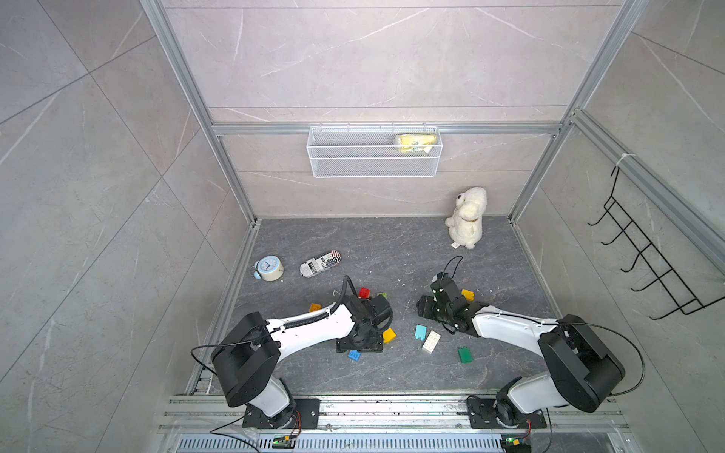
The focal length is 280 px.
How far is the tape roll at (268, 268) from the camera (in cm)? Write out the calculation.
Edge pixels: (254, 268), (283, 268)
Physical size ≈ 10.4 cm
Size in the image = 283 - 254 = 29 px
Distance = focal length · physical size / size in the image = 280 · 10.4 / 29 = 100.4 cm
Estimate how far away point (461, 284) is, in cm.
101.8
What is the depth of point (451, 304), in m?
0.707
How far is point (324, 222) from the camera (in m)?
1.220
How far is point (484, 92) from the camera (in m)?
0.865
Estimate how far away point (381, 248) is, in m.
1.124
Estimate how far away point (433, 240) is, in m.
1.148
